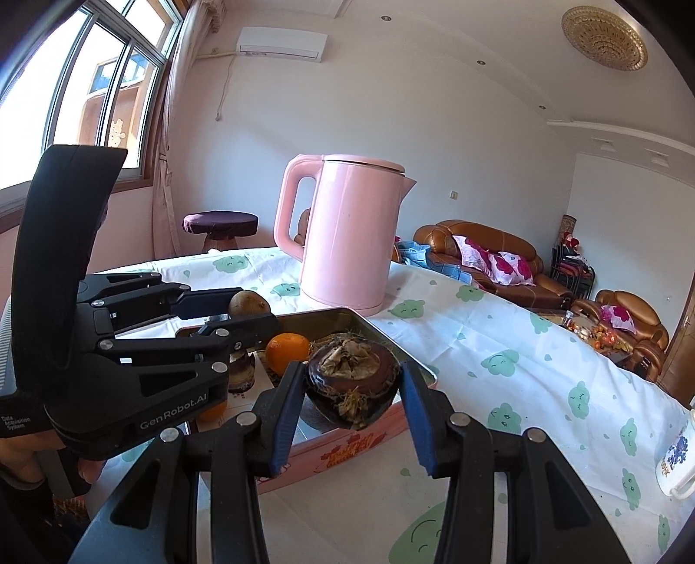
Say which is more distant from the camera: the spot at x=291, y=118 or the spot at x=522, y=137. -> spot at x=522, y=137
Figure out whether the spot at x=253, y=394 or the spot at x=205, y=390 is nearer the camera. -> spot at x=205, y=390
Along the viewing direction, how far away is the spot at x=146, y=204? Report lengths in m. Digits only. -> 1.53
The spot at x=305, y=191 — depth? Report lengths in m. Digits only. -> 2.24
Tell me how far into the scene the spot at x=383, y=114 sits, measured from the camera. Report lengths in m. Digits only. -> 2.12
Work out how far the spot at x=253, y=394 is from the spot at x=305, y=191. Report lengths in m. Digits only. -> 2.30
